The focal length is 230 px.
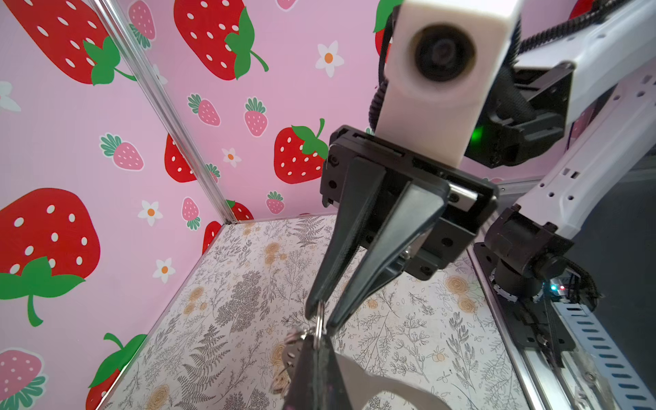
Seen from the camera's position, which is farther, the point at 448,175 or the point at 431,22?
the point at 448,175

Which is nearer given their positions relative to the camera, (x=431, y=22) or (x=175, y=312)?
(x=431, y=22)

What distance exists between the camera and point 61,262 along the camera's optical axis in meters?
0.434

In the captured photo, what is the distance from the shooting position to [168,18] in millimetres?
522

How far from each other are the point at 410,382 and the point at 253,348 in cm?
28.9

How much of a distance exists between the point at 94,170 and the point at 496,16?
68.8 cm

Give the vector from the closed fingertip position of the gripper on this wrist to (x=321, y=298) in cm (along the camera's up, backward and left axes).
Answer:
(1.6, -0.8, -0.2)

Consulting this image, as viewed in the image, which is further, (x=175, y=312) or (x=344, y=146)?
(x=175, y=312)

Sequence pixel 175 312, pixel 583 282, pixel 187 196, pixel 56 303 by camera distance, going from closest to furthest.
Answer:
1. pixel 583 282
2. pixel 56 303
3. pixel 175 312
4. pixel 187 196

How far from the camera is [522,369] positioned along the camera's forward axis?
0.327 m

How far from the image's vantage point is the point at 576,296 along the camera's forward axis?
37.6 centimetres

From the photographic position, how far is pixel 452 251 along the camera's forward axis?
0.462ft

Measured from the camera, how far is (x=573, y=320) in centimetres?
35.1

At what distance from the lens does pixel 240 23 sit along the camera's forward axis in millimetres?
501

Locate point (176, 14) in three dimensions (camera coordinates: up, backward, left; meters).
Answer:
(0.421, -0.514, 0.316)

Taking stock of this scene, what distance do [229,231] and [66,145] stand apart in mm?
421

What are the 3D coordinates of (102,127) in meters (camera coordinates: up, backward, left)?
(0.186, -0.516, 0.485)

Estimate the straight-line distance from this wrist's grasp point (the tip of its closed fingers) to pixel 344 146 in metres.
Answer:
0.100

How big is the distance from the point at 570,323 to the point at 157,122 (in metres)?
0.969

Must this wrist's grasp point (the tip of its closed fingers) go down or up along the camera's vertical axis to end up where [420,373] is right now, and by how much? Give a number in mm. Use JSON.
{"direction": "down", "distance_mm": 176}

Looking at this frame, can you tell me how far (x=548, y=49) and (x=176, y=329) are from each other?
2.434 feet

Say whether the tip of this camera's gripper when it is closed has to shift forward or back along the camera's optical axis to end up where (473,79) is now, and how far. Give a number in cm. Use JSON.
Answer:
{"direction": "back", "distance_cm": 1.9}

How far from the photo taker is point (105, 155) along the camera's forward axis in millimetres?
518

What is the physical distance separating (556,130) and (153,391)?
2.238 ft

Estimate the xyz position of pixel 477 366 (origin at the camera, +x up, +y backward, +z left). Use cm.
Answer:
(-21.0, -34.2, -23.9)

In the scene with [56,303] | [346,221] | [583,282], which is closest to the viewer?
[346,221]

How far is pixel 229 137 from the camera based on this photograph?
67.8cm
